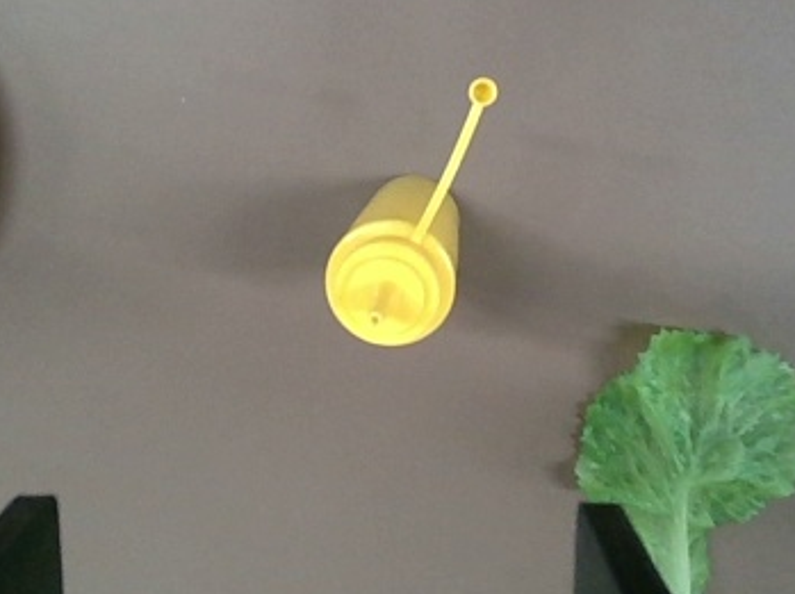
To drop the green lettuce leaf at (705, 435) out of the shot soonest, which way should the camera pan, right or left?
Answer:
left
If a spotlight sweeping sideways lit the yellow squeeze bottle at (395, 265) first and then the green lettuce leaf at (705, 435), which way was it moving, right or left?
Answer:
right
